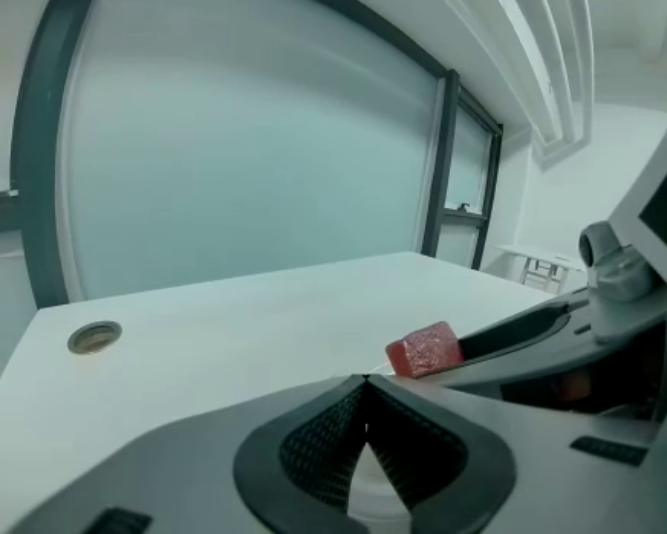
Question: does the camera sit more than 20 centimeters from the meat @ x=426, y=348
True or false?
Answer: false

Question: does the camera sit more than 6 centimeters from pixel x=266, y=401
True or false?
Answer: true

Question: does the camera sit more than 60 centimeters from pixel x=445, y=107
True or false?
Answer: true

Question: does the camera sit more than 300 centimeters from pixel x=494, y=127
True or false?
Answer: false

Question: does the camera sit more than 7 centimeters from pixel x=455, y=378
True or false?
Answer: true

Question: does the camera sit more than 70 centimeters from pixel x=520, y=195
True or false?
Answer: true

